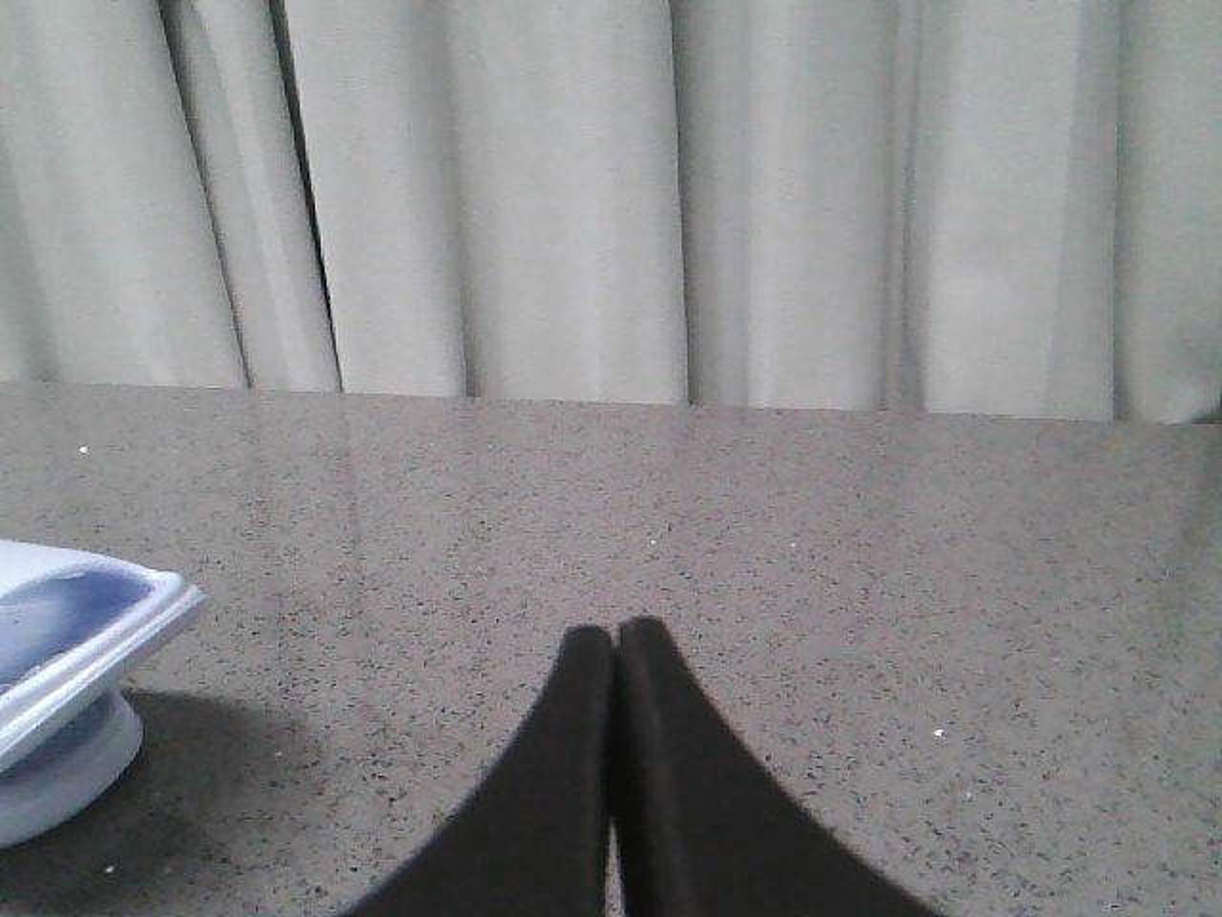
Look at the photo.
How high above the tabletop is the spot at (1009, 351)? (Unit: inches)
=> Around 1.8 inches
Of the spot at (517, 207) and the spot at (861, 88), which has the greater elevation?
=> The spot at (861, 88)
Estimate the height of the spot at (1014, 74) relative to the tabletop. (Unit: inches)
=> Around 8.7 inches
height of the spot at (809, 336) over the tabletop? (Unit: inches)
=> Around 2.0 inches
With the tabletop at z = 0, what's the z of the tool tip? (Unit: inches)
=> Around 6.7 inches
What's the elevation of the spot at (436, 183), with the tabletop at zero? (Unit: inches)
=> Around 6.0 inches
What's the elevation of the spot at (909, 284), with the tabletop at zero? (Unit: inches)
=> Around 3.3 inches
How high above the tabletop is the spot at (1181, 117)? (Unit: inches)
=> Around 7.7 inches
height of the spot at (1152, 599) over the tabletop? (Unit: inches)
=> Around 0.0 inches
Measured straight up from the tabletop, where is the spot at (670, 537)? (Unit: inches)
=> Around 0.0 inches
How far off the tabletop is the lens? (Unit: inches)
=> Around 9.6 inches
